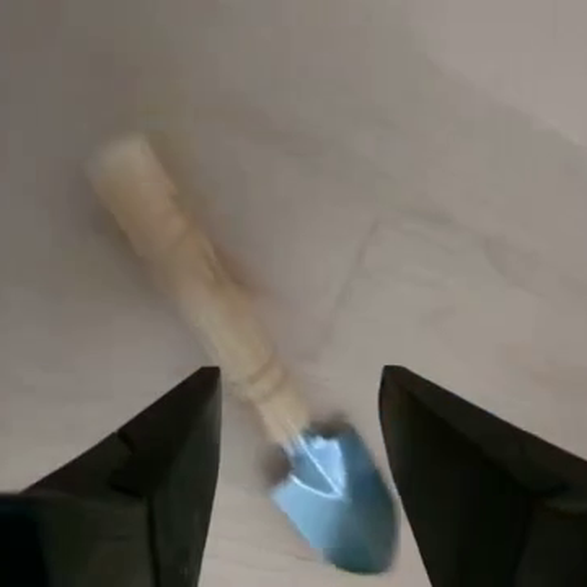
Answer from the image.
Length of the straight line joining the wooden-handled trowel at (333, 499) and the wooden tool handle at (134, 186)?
It comes to 11.8 cm.
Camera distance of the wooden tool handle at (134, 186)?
It's about 13.7 cm away.
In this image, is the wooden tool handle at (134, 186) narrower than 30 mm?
yes
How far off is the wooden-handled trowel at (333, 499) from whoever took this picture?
Somewhere near 17.5 cm.
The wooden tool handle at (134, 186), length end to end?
Looks like 9.8 cm.
